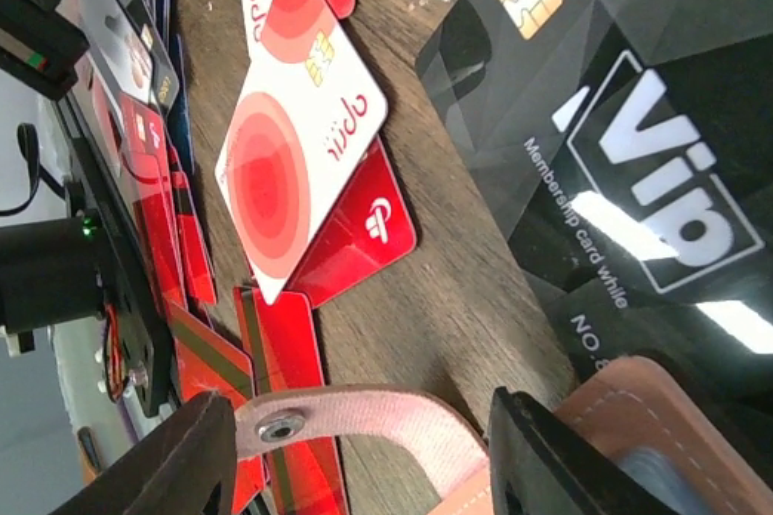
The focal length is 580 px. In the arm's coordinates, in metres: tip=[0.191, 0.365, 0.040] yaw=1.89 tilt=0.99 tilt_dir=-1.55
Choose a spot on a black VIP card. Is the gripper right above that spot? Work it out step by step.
Black VIP card: pixel (624, 76)
Where the gripper would land: (480, 382)
Offset right in the image ≈ 0.025 m
Offset up in the image ≈ 0.056 m
Image right, in the arm's axes = (cos(yaw), sin(yaw)) = (cos(1.89), sin(1.89)) = (-0.314, 0.949)
Image up, in the arm's axes = (-sin(yaw), cos(yaw)) = (-0.949, -0.314)
Move = offset right · image right + offset up · image up = 0.025 · (-0.314, 0.949) + 0.056 · (-0.949, -0.314) = (-0.061, 0.006) m
Target = tip + move = (0.191, 0.365) + (-0.061, 0.006) = (0.130, 0.371) m
Distance to move = √((-0.061)² + 0.006²) = 0.061 m
Lined up (within 0.02 m)? 0.061 ≥ 0.02, so no
